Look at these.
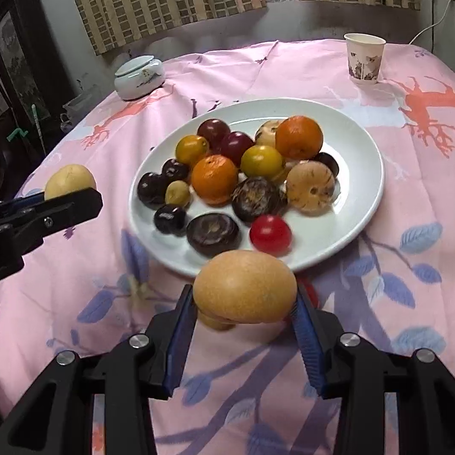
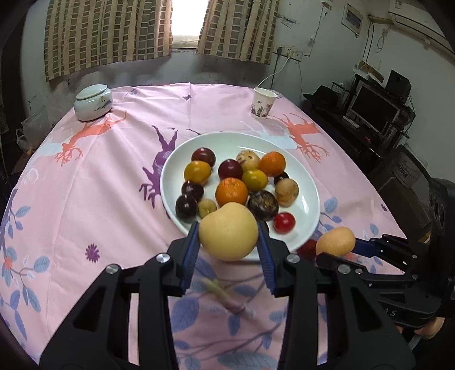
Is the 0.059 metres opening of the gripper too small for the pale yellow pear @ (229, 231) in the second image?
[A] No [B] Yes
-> [A] No
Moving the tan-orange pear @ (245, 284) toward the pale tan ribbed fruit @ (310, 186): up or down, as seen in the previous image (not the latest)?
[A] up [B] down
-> [A] up
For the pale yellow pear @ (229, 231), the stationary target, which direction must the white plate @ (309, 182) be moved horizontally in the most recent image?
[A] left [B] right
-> [A] left
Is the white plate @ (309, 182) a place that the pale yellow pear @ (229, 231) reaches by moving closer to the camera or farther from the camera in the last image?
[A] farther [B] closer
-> [A] farther
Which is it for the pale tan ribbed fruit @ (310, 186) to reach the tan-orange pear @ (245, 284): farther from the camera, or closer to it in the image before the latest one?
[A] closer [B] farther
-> [A] closer
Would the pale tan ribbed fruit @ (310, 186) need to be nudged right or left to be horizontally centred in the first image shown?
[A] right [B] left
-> [B] left
